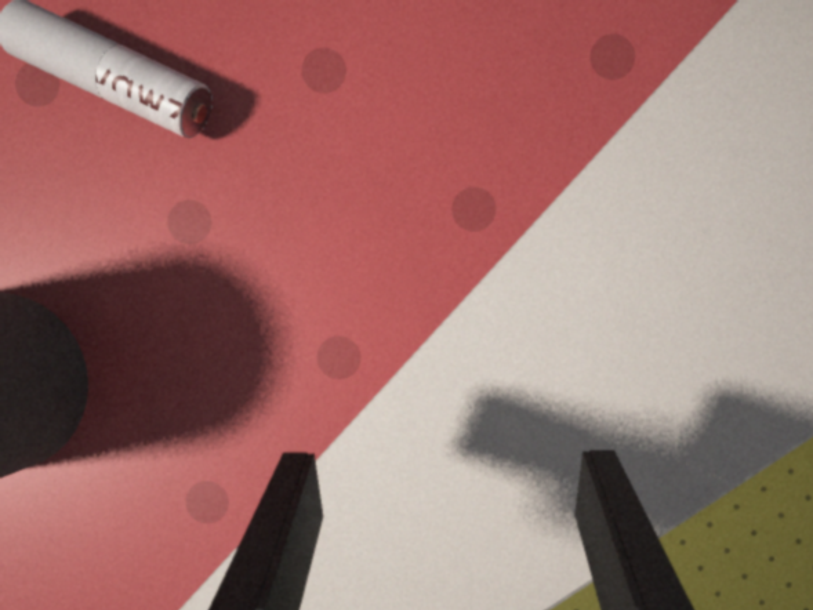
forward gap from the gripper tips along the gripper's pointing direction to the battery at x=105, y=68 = 6.2 cm
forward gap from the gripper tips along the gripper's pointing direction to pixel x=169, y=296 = 5.2 cm
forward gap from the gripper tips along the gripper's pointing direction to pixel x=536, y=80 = 7.6 cm
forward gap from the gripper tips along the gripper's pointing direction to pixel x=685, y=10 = 8.3 cm
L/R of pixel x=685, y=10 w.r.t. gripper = right
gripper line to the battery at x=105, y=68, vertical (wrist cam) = up 7.7 cm
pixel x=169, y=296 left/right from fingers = left 7.7 cm
